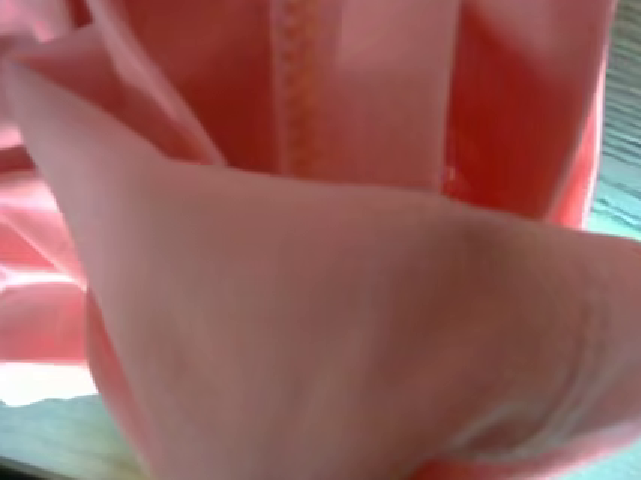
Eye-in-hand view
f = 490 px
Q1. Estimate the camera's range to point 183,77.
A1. Maybe 4.5 inches.

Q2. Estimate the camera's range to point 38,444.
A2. Maybe 12.9 inches.

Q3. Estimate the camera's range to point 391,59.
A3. Maybe 4.3 inches.

